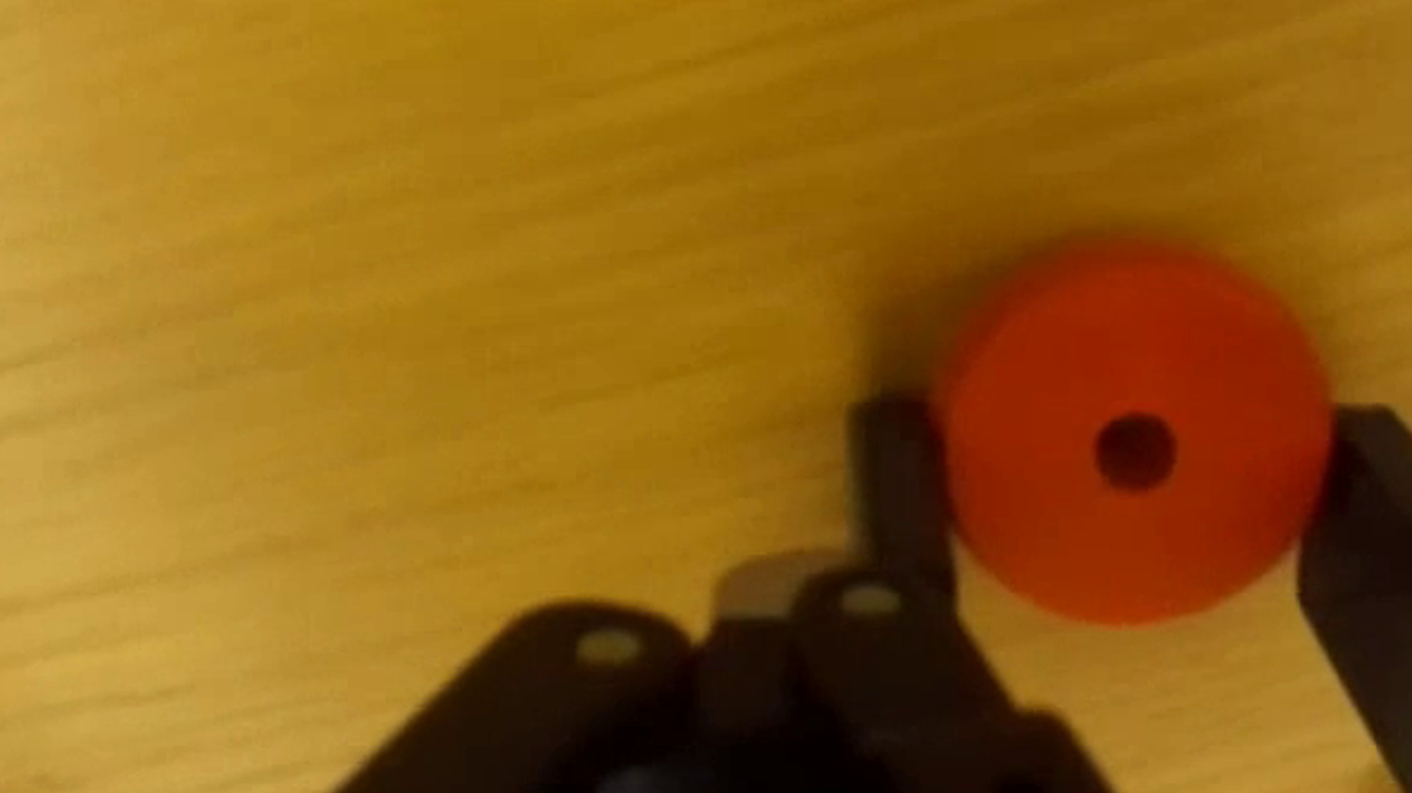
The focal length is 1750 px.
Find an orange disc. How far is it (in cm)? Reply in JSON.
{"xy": [1127, 396], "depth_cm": 15.7}
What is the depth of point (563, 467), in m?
0.174
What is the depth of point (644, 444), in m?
0.173
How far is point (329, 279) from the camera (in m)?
0.167
